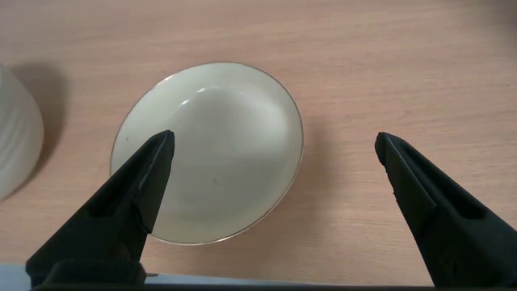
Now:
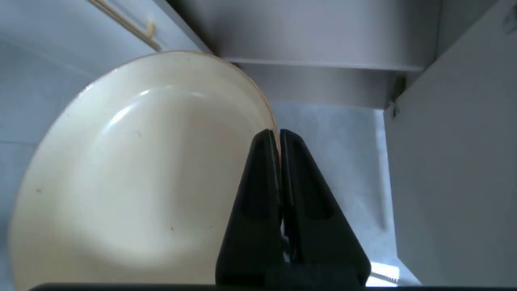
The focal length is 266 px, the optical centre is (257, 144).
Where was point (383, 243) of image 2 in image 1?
out of view
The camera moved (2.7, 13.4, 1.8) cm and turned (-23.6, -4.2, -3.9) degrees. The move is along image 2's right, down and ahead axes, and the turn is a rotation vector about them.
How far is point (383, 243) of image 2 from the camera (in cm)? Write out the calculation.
In image 1: out of view, so can't triangulate
Depth by eye ≈ 81.1 cm
